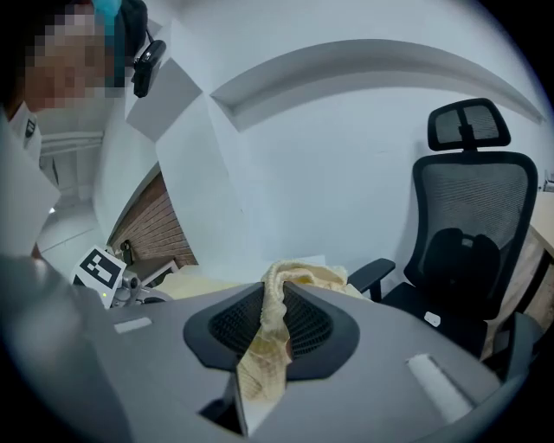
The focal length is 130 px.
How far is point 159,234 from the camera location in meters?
1.01

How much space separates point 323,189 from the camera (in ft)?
1.78

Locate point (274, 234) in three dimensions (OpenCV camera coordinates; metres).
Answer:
(-0.004, 0.085, 0.664)

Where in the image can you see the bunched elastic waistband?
[294, 278]

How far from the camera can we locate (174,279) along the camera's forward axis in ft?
1.78

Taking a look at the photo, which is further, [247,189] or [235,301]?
[247,189]

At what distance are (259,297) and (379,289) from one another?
0.60 meters

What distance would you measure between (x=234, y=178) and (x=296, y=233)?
1.242ft

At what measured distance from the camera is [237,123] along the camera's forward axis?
53.8 centimetres

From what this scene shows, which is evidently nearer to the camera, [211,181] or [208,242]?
[211,181]

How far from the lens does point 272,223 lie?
2.130ft

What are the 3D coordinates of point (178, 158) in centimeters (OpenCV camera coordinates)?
(-42.4, -26.1, 46.9)

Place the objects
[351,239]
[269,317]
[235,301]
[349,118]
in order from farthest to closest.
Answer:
[351,239]
[349,118]
[269,317]
[235,301]

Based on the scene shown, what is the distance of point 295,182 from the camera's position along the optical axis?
0.56 m

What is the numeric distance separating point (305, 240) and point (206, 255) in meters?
0.50

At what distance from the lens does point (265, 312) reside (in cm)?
9.8

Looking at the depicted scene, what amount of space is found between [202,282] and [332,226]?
0.62m

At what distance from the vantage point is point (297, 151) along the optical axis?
521mm
